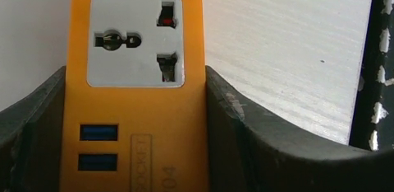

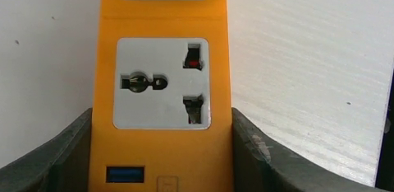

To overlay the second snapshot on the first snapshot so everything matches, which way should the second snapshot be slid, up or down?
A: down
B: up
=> B
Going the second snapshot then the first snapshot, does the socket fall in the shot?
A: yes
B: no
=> B
